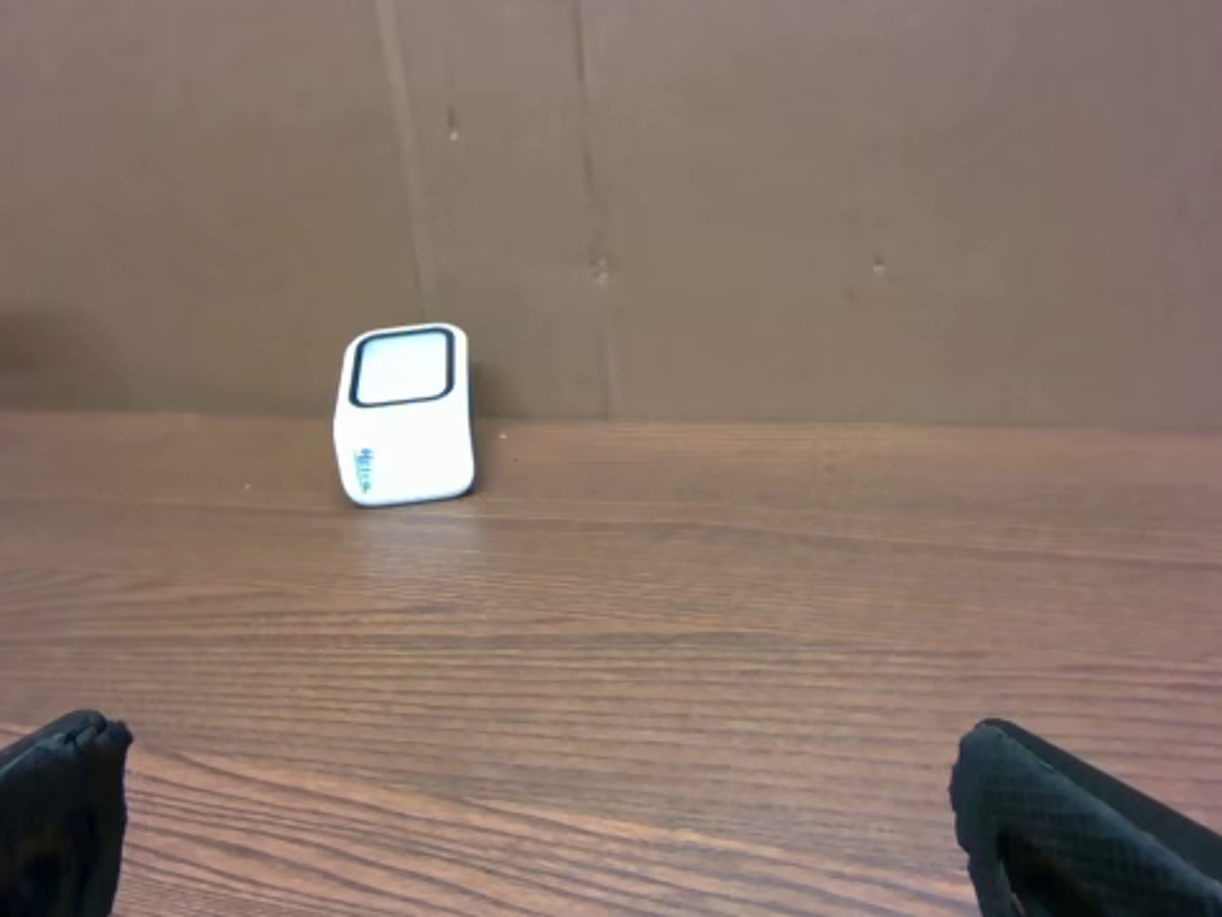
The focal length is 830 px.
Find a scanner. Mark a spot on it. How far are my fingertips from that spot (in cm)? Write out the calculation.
Where the fingertips would meet: pixel (558, 758), depth ~ 9.5 cm
Scanner: pixel (408, 413), depth ~ 54.1 cm
Forward = object depth - fingertip depth = 54.1 - 9.5 = 44.6 cm
Right of the fingertips ~ -9.9 cm
Down from the fingertips ~ -6.2 cm
Distance = sqrt(forward**2 + right**2 + down**2) = sqrt(44.6**2 + (-9.9)**2 + (-6.2)**2) = 46.1 cm
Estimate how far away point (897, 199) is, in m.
0.53
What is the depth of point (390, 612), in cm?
44.6
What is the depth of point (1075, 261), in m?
0.52
